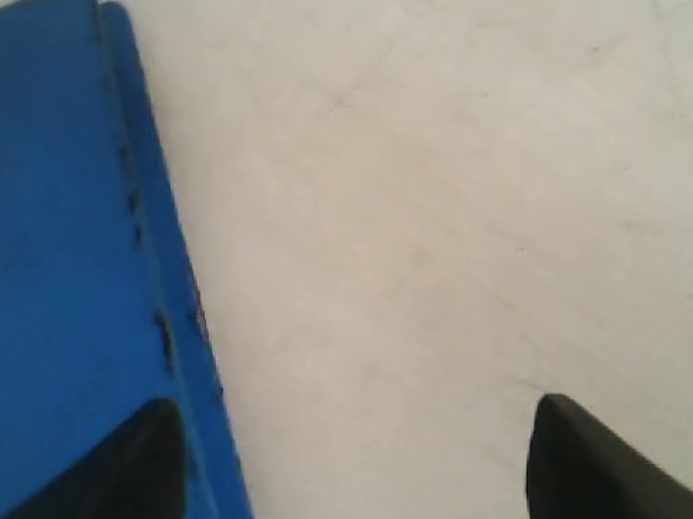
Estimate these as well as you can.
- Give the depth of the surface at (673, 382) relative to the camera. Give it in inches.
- 6.6 in
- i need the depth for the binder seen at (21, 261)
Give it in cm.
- 18.9 cm
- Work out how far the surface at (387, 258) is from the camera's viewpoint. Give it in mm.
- 186 mm
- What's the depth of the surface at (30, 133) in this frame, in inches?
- 7.6 in
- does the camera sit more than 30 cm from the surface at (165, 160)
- no
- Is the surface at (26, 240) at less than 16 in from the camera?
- yes
